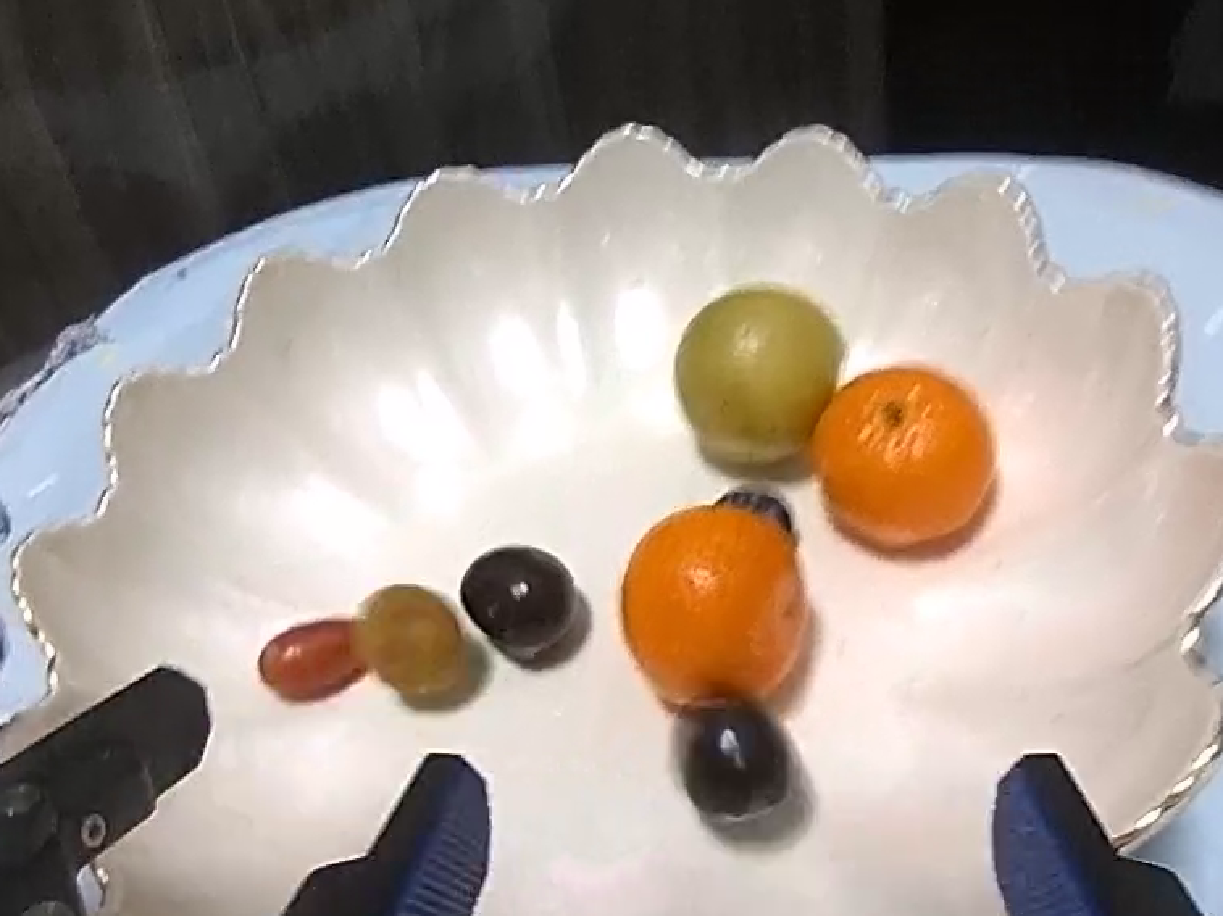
Planning a pinch grasp on the blurred dark plum at pixel 734,763: how wide is it? Reply in plain English.
Answer:
A grasp on the blurred dark plum at pixel 734,763 requires a jaw opening of about 2.3 centimeters.
Which one is more in the foreground, the white scalloped bowl at pixel 341,441 or the blurred dark plum at pixel 734,763? Reply in plain English.
Answer:
Comparing the white scalloped bowl at pixel 341,441 and the blurred dark plum at pixel 734,763, the smaller distance from the camera belongs to the blurred dark plum.
How far do you reckon the white scalloped bowl at pixel 341,441 is from the brown fruit at pixel 412,637? Reply in plain English.
Answer:
Taking depth into account, the white scalloped bowl at pixel 341,441 and the brown fruit at pixel 412,637 are 9.5 centimeters apart.
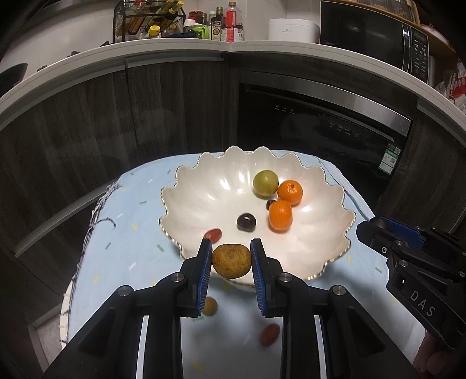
Planning a pinch grasp on the green fruit at pixel 265,183: how wide is it? Reply in plain English.
Answer:
A grasp on the green fruit at pixel 265,183 requires a jaw opening of about 4.7 centimeters.
Which one is more in the foreground, the green fruit at pixel 265,183 or the small dark fruit at pixel 246,222? Reply in plain English.
Answer:
Comparing the green fruit at pixel 265,183 and the small dark fruit at pixel 246,222, the smaller distance from the camera belongs to the small dark fruit.
How far do you reckon the small dark fruit at pixel 246,222 is from the light blue cloth at pixel 128,233? Reply in plain English.
Answer:
Taking depth into account, the small dark fruit at pixel 246,222 and the light blue cloth at pixel 128,233 are 19.8 centimeters apart.
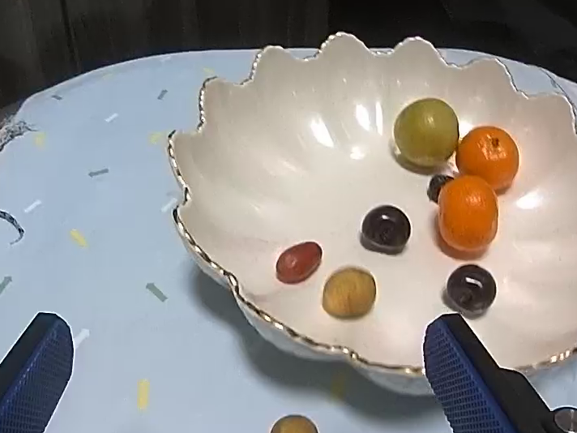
Planning a pinch grasp on the tan fruit at pixel 349,292: how wide is it? Reply in plain English.
Answer:
A grasp on the tan fruit at pixel 349,292 requires a jaw opening of about 2.8 centimeters.
Which one is more in the foreground, the green fruit at pixel 426,130 or the tan fruit at pixel 349,292? Reply in plain English.
Answer:
Comparing the green fruit at pixel 426,130 and the tan fruit at pixel 349,292, the smaller distance from the camera belongs to the tan fruit.
How far do you reckon the green fruit at pixel 426,130 is from the white scalloped bowl at pixel 303,152? Reply in plain English.
Answer:
Taking depth into account, the green fruit at pixel 426,130 and the white scalloped bowl at pixel 303,152 are 8.9 centimeters apart.
